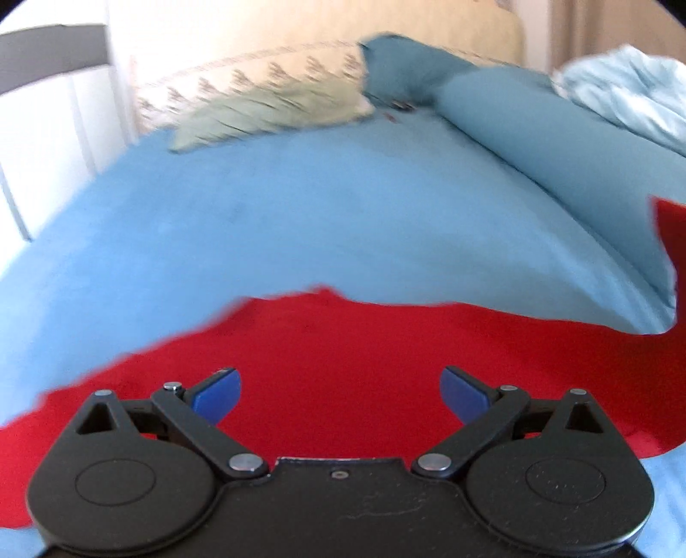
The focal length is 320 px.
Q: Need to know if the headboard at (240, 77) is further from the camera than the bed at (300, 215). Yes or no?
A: yes
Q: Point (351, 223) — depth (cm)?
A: 43.4 cm
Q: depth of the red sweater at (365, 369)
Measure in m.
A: 0.259 m
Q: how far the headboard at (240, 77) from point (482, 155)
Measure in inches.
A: 38.8 in
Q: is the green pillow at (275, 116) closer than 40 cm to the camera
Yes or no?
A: no
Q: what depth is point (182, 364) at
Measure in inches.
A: 10.6 in
